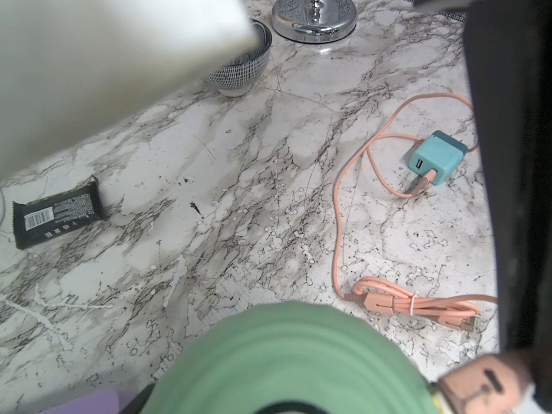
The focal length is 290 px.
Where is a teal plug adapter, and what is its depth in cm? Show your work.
Pixel: (436, 159)
Opposite edges: (416, 144), (455, 169)
Apparent span = sqrt((455 - 416)**2 + (169 - 144)**2) = 46 px
Real span ~ 4.5 cm
Depth = focal length * real span / apparent span = 290 * 4.5 / 46 = 28.4 cm
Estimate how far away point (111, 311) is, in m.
0.243
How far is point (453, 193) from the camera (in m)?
0.304
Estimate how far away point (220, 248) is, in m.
0.273
